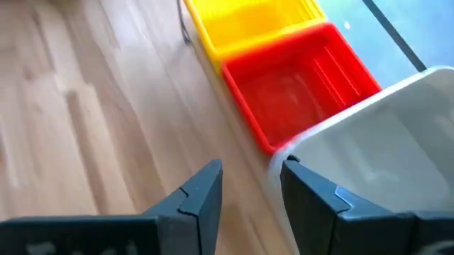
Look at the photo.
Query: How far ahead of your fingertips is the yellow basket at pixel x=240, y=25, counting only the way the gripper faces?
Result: about 30.2 centimeters
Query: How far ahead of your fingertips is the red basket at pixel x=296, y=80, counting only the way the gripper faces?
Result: about 27.6 centimeters
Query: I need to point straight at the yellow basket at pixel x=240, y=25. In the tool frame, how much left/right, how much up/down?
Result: 0.4 centimeters to the right, then 8.1 centimeters up
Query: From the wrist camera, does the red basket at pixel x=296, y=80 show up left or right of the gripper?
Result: right
